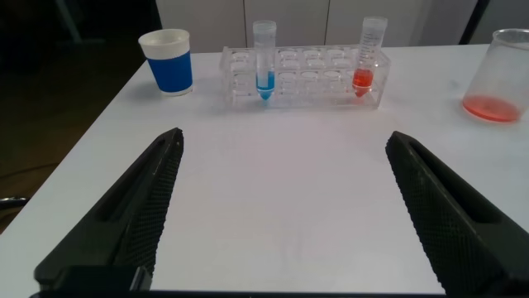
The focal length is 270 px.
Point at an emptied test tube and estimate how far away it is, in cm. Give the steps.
Pixel: (265, 27)
Endpoints: (264, 21), (264, 99)
Apparent size = 99 − 21 = 78 px
Physical size ≈ 10.8 cm
Distance = focal length × physical size / apparent size = 270 × 10.8 / 78 = 37.4 cm
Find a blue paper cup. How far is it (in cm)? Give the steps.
Pixel: (173, 77)
Endpoints: (163, 30), (167, 94)
Apparent size = √((167 − 163)² + (94 − 30)²) = 64 px
Physical size ≈ 10.7 cm
Distance = focal length × physical size / apparent size = 270 × 10.7 / 64 = 45.1 cm
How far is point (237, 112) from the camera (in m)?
0.41
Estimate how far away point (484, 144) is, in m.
0.34
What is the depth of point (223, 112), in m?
0.41
